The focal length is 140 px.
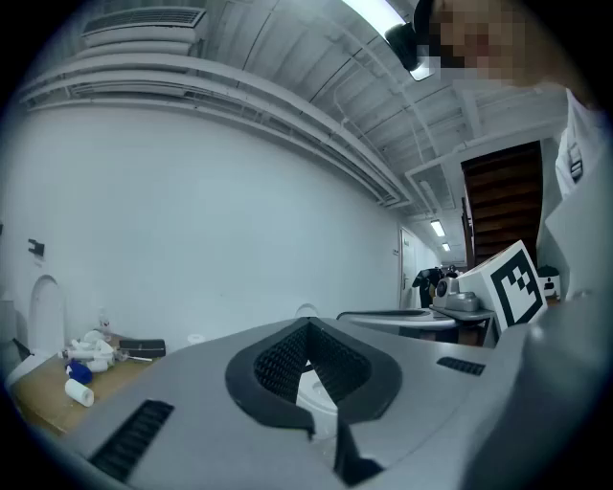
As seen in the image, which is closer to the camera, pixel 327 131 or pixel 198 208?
pixel 198 208

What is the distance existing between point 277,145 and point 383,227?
1996 millimetres

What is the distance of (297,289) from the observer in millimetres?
1238

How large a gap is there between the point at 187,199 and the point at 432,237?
600.8cm

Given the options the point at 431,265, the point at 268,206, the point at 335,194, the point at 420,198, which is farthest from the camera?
the point at 431,265

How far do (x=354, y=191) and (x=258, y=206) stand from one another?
1.397m

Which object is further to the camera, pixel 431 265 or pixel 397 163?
pixel 431 265

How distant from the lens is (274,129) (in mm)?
1106

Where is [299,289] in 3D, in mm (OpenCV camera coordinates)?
(-60, 390, 1247)

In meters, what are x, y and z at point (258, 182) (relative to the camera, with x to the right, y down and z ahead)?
(-0.406, -0.538, 1.136)

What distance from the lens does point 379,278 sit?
202.6 cm

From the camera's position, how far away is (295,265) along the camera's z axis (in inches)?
49.42

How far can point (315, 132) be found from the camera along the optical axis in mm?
1129

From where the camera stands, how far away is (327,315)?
1389 mm

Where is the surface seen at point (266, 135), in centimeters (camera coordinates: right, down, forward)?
(-39.4, -111.0, 121.9)

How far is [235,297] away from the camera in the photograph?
37.27 inches

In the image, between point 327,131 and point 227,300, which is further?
point 327,131

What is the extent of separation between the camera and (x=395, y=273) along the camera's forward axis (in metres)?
2.354

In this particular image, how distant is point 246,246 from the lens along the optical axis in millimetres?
1040

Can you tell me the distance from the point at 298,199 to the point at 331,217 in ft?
1.460

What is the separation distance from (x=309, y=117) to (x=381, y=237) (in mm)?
1943

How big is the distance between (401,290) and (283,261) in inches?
100.17

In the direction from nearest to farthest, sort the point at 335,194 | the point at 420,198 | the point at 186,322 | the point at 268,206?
1. the point at 186,322
2. the point at 268,206
3. the point at 335,194
4. the point at 420,198
